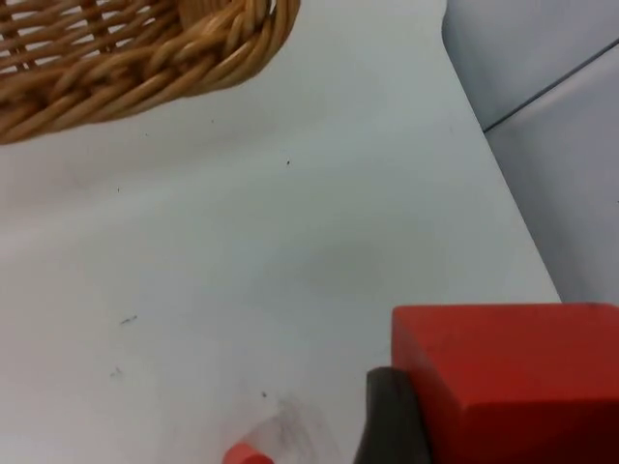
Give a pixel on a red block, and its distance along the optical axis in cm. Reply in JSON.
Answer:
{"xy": [513, 382], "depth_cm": 9.1}

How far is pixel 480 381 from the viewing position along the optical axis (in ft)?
0.30

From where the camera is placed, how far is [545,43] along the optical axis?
0.47 m

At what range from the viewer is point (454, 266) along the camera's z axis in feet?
1.66

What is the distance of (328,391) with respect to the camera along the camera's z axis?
45.2 cm

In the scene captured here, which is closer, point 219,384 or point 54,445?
point 54,445

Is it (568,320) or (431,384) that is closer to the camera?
(431,384)

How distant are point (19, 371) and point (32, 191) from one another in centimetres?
12.3

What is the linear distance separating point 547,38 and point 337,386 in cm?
31.9

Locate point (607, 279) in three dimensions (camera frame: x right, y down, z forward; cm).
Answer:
(25.8, 2.7, 51.3)

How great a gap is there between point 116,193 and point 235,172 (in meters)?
0.09

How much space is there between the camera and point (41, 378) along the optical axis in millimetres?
395

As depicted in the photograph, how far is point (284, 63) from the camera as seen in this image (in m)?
0.49

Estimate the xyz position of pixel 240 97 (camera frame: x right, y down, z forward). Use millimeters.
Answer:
(-55, -122, 475)

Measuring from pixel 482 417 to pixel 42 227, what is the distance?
0.39m

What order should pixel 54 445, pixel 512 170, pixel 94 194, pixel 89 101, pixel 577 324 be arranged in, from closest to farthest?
pixel 577 324, pixel 89 101, pixel 54 445, pixel 94 194, pixel 512 170

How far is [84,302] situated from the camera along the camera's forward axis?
41.2 centimetres

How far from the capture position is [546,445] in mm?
86
